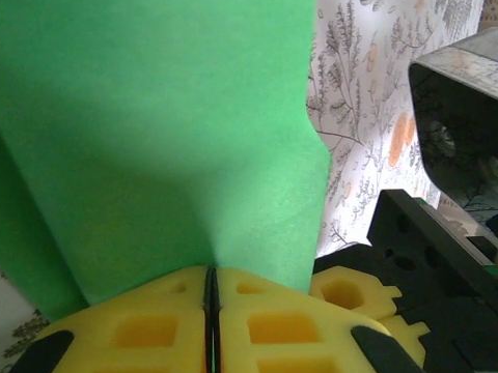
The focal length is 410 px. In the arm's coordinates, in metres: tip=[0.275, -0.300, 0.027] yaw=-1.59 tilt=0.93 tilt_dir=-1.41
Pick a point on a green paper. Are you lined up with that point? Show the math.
Green paper: pixel (130, 27)
Spot straight below the gripper: (172, 266)
Gap right in the image ≈ -0.015 m
Gap up in the image ≈ 0.059 m
Image right, in the arm's axes = (cos(yaw), sin(yaw)) = (cos(-1.59), sin(-1.59)) = (-0.019, -1.000)
Image up, in the arm's axes = (-sin(yaw), cos(yaw)) = (1.000, -0.019)
Move = gap right × image right + gap up × image up = -0.015 × (-0.019, -1.000) + 0.059 × (1.000, -0.019) = (0.059, 0.014) m
Goal = tip + move = (0.275, -0.300) + (0.059, 0.014) = (0.334, -0.286) m
Distance to move = √(0.059² + 0.014²) = 0.061 m
Lined up (within 0.02 m)? 0.061 ≥ 0.02, so no
